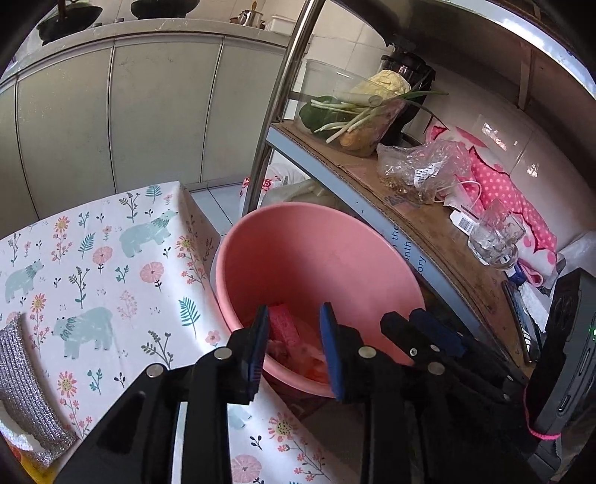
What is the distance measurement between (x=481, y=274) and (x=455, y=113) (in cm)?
48.8

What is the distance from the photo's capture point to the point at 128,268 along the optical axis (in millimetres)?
164

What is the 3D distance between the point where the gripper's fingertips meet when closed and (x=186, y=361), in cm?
8.9

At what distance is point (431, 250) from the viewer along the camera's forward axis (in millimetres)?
275

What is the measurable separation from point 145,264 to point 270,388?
0.485 ft

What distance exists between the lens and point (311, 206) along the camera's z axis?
0.285 metres

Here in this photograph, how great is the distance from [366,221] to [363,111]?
8.08 inches

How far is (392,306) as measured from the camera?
27.4 cm

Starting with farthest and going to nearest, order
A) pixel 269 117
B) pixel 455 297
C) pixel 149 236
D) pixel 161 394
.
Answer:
1. pixel 269 117
2. pixel 455 297
3. pixel 149 236
4. pixel 161 394

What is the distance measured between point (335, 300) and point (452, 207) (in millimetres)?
279

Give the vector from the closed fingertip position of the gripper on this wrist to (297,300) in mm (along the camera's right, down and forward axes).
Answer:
(0, 49, 266)

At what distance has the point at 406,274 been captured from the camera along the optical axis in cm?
26.2

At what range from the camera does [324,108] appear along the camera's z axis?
0.362 meters

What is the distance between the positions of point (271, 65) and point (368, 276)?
3.007ft

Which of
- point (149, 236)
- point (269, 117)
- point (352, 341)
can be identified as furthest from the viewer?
point (269, 117)

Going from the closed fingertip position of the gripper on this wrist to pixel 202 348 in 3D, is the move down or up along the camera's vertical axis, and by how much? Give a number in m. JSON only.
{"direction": "down", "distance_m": 0.034}

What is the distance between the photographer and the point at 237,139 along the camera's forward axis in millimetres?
914

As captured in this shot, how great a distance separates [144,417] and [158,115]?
2.991 ft

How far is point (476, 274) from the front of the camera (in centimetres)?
25.9

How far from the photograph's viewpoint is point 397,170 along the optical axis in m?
0.306

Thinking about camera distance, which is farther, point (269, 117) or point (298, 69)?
point (269, 117)

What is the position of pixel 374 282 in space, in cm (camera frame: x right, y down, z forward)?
(10.9, 4.3, 30.9)

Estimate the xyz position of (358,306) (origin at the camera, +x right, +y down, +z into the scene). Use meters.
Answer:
(0.094, 0.083, 0.335)

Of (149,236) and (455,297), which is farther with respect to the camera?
(455,297)

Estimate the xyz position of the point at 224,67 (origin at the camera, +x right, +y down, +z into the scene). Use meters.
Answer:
(-0.272, -0.690, 0.615)

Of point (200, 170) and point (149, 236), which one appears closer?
point (149, 236)

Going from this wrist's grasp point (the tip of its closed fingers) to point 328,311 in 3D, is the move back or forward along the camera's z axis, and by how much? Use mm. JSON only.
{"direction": "back", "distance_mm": 20}
